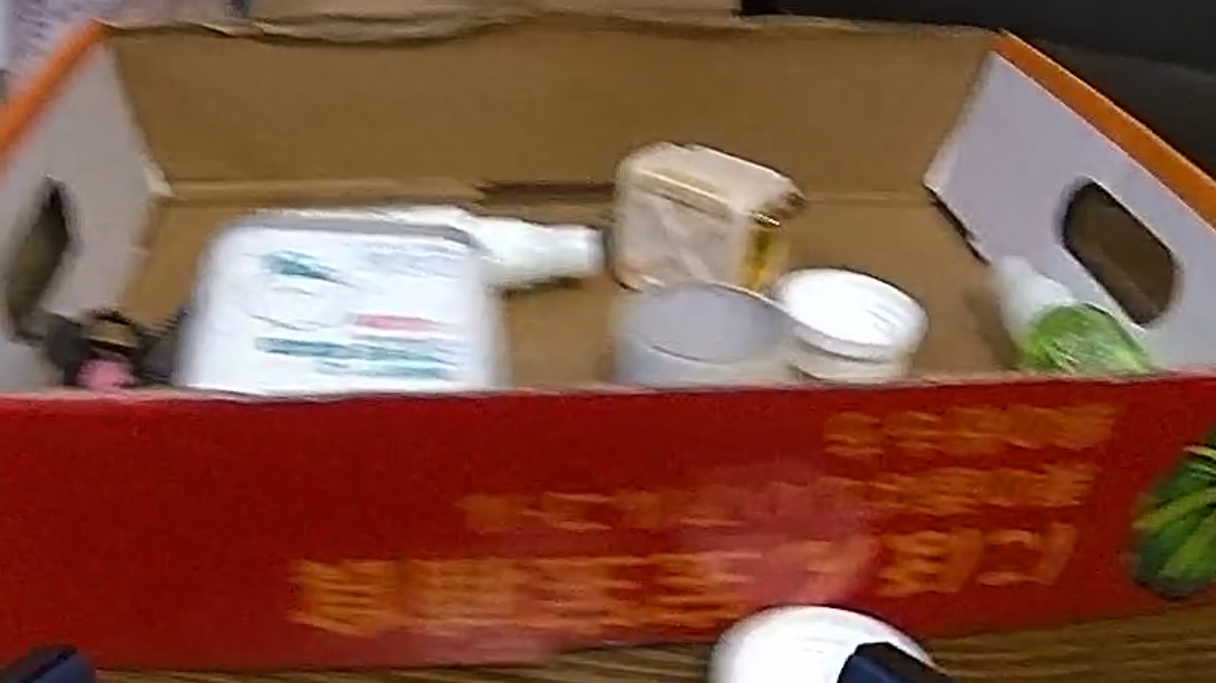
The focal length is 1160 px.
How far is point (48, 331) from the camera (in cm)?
27.4
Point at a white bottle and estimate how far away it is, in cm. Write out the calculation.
Position in the image: (343, 320)
Opposite edges: (188, 302), (500, 302)
Size in pixels = 500 − 188 = 312 px
Actual size ≈ 6.5 cm
Distance from the camera = focal length × actual size ÷ size in pixels = 1160 × 6.5 ÷ 312 = 24.2 cm
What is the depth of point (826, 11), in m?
0.414
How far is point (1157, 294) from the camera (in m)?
0.285
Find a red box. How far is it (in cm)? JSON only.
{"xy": [477, 530], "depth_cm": 19.9}
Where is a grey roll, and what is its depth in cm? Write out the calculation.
Position in the image: (694, 336)
Opposite edges: (614, 337), (788, 331)
Size in pixels = √((788 − 614)² + (337 − 331)²) = 174 px
Actual size ≈ 4.5 cm
Distance from the camera = focal length × actual size ÷ size in pixels = 1160 × 4.5 ÷ 174 = 30.0 cm
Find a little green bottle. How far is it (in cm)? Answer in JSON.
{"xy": [1058, 328], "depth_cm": 28.8}
